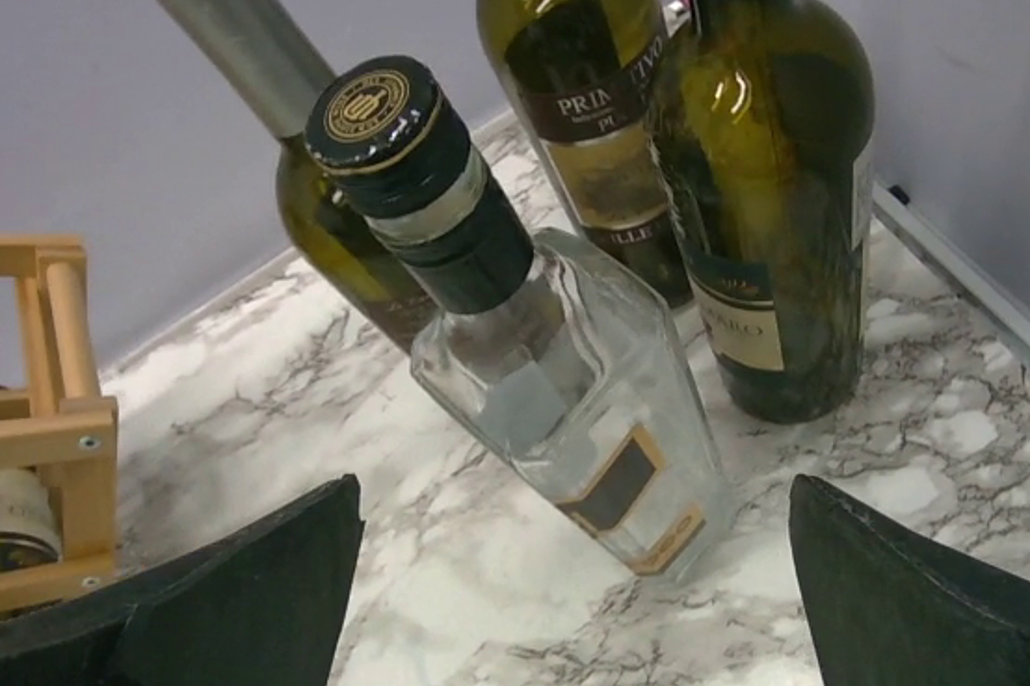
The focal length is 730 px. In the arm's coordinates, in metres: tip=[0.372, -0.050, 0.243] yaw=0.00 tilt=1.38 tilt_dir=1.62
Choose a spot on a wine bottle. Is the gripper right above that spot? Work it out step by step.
Wine bottle: at (763, 114)
Spot straight below the gripper: (733, 668)
Gap right in the image ≈ 0.051 m
Gap up in the image ≈ 0.121 m
Image right, in the arm's axes = (cos(yaw), sin(yaw)) = (cos(0.00), sin(0.00)) = (1.000, 0.000)
Image up, in the arm's axes = (-sin(yaw), cos(yaw)) = (0.000, 1.000)
Move = gap right × image right + gap up × image up = 0.051 × (1.000, 0.000) + 0.121 × (0.000, 1.000) = (0.051, 0.121) m
Target = tip + move = (0.372, -0.050) + (0.051, 0.121) = (0.423, 0.071) m
Distance to move = √(0.051² + 0.121²) = 0.131 m
Lined up (within 0.02 m)? 0.131 ≥ 0.02, so no
